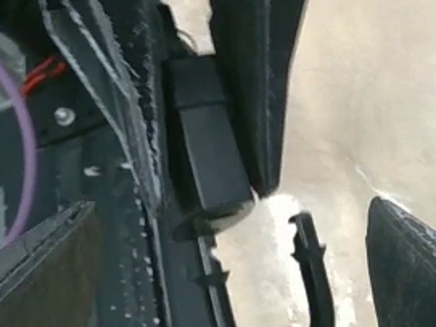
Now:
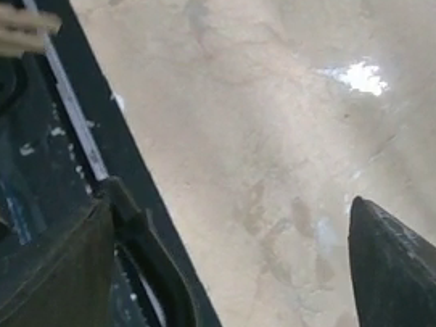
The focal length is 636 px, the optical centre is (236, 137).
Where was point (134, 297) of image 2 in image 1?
[157, 323]
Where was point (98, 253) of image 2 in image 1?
on the gripper
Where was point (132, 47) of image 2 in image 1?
hidden
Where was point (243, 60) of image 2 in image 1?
[315, 163]
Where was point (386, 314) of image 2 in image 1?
on the gripper
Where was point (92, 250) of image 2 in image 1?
on the gripper
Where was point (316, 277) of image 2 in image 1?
out of view
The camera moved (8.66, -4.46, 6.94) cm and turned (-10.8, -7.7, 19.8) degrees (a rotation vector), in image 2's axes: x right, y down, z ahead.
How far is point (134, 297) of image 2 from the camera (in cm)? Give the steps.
Same point in image 1: (157, 323)
Lens distortion: small
With the camera's turn undone = (157, 323) rotated by (10.8, 7.7, -19.8) degrees = (288, 201)
Parallax in x = 288 - 134 = 154 px
Pixels from centre = 288 - 236 = 52 px
Depth = (focal length · move right - pixels from centre · move ahead) / parallax = (636 · 8.66 - 52 · 6.94) / 154 = (5507.76 - 360.88) / 154 = 5146.88 / 154 = 33.4 cm
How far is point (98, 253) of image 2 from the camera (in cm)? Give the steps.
Same point in image 1: it moves with the camera, so can't triangulate
Depth by eye ≈ 12.7 cm
